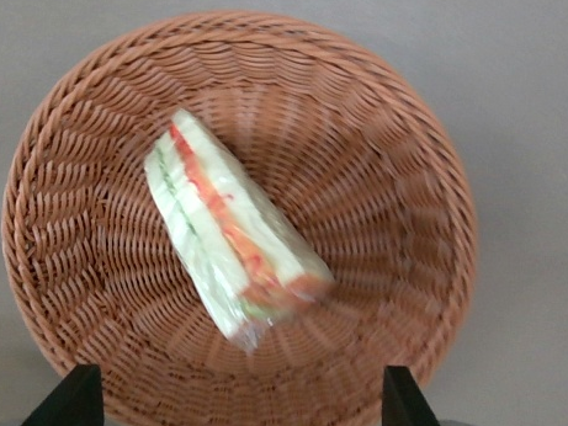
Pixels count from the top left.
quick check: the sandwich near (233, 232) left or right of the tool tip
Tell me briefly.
The sandwich near (233, 232)? left.
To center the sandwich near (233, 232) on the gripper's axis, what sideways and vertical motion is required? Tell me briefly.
Go 1.2 cm left and 3.3 cm up.
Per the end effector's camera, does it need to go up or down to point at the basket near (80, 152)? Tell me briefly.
Nudge it up.
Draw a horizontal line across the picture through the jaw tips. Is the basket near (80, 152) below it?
No.
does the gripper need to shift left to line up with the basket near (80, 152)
Yes.
